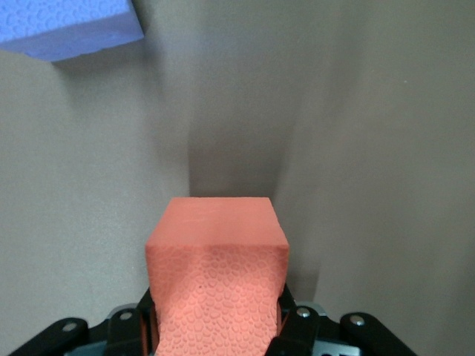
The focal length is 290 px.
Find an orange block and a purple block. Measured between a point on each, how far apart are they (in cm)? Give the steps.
Orange block: pixel (217, 251), depth ≈ 11.6 cm
Purple block: pixel (47, 30), depth ≈ 11.2 cm
Gap in the image plane ≈ 11.1 cm
Depth gap = 11.6 − 11.2 = 0.4 cm
Distance = √(gap in the image plane² + depth gap²) = √(11.1² + 0.4²) = 11.1 cm
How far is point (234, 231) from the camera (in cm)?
12.8
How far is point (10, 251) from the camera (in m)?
0.198
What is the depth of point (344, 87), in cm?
20.7
